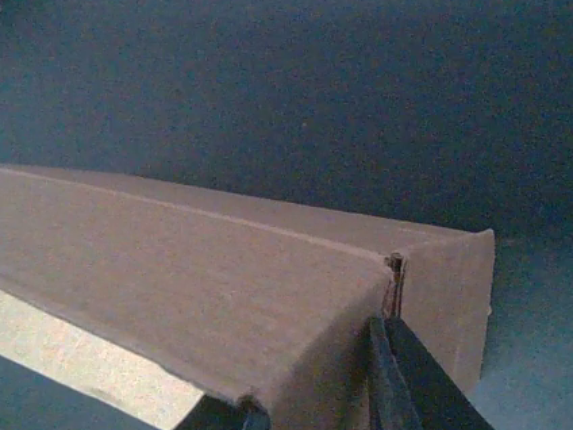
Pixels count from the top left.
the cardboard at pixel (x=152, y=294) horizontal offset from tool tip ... 1.1 in left
